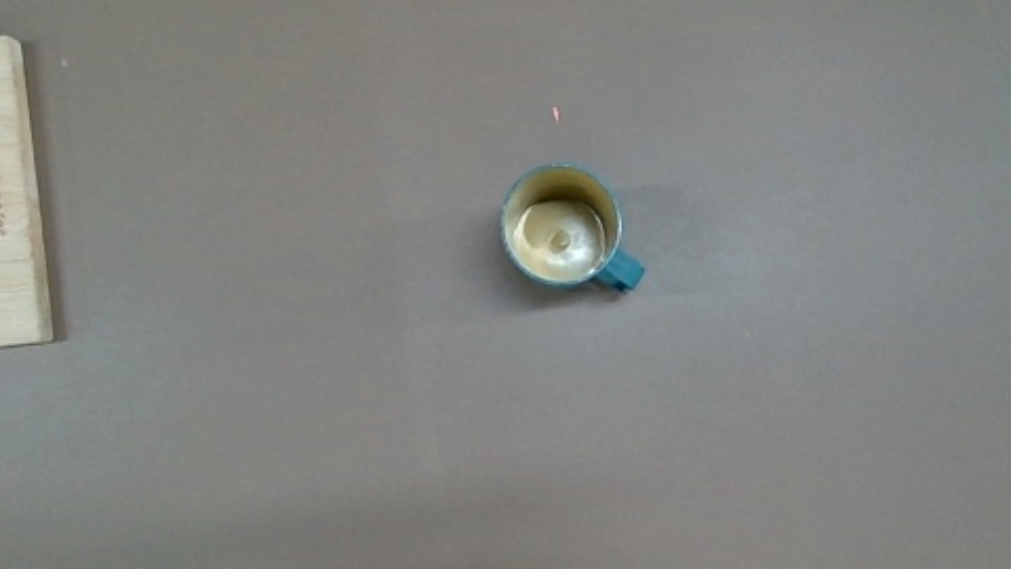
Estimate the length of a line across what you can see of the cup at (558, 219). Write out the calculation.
True size ≈ 9.6 cm
Edge pixels: (537, 169), (584, 280)
Size in the image = √((584 − 537)² + (280 − 169)²) = 121 px
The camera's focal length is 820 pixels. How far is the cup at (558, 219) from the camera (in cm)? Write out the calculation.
Depth = focal length × true size / size in the image = 820 × 9.6 / 121 = 65.1 cm
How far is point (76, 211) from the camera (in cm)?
64.3
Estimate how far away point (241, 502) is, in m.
0.645
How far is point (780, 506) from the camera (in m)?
0.648
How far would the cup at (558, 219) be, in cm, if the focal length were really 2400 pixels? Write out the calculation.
Depth = focal length × true size / size in the image = 2400 × 9.6 / 121 = 190.4 cm
